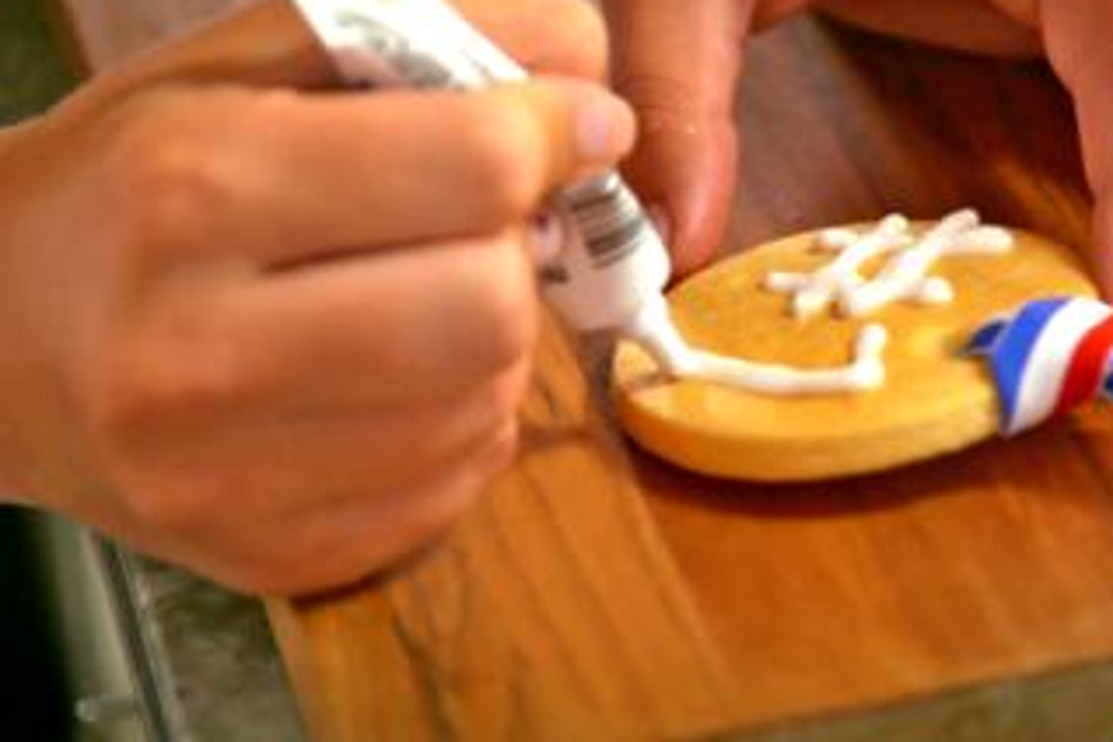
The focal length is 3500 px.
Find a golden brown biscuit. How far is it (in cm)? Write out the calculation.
Location: (824, 341)
Edge pixels: (621, 414), (1093, 288)
Size in the image = sqrt((1093 - 621)^2 + (414 - 288)^2) = 489 px
True size ≈ 8.0 cm
Distance = focal length * true size / size in the image = 3500 * 8.0 / 489 = 57.3 cm
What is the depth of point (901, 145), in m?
0.66
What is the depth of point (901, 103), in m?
0.68
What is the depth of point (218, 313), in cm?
50.2
